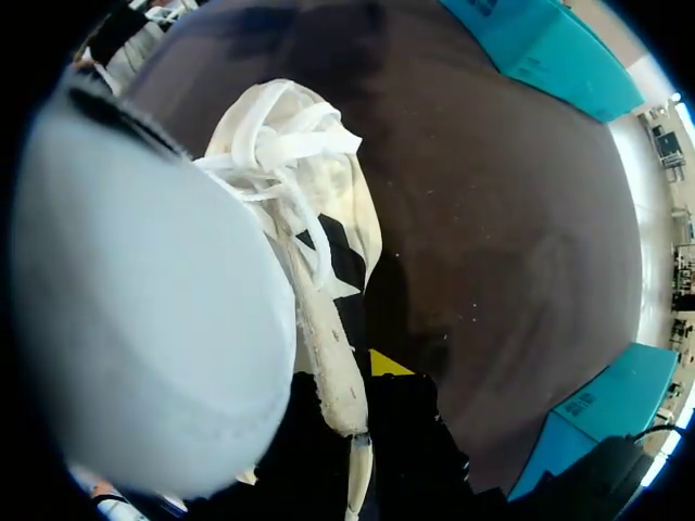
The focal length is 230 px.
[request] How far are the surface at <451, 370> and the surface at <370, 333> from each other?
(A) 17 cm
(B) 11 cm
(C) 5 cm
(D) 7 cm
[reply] (D)
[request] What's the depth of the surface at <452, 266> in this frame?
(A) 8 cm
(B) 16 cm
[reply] (B)
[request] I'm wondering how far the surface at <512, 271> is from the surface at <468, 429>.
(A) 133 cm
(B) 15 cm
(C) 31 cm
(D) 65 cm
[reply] (B)
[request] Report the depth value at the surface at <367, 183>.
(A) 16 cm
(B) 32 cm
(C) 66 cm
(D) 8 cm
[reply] (A)
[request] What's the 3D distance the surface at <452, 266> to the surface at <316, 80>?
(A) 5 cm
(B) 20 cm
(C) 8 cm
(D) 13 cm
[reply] (B)
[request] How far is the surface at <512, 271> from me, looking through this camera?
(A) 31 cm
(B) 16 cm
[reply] (B)
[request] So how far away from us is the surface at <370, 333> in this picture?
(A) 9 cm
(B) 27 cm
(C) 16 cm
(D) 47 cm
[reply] (C)
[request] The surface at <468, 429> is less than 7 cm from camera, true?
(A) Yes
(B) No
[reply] (B)
